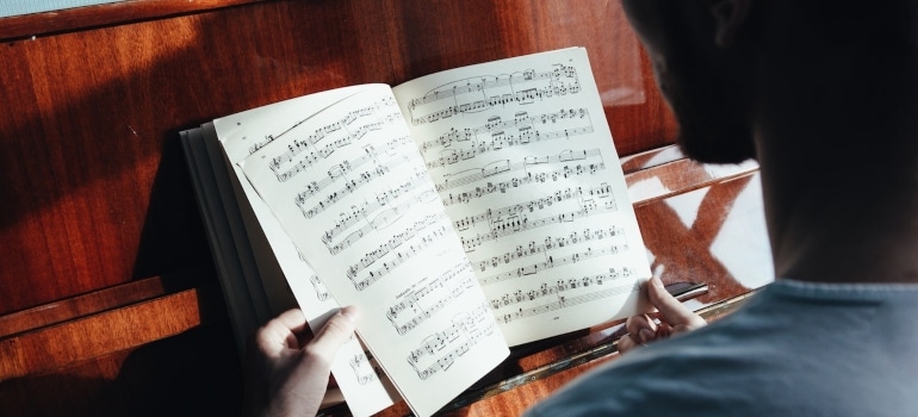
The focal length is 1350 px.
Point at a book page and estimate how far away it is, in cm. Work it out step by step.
Position in the image: (532, 188)
Edges: (477, 67), (594, 324)
Apparent size = sqrt((594 - 477)**2 + (324 - 67)**2) = 282 px
Physical size ~ 29.0 cm
Depth = focal length * physical size / apparent size = 1350 * 29.0 / 282 = 138.8 cm
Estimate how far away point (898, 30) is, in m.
0.993
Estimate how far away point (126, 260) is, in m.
1.301
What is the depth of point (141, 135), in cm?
128.9
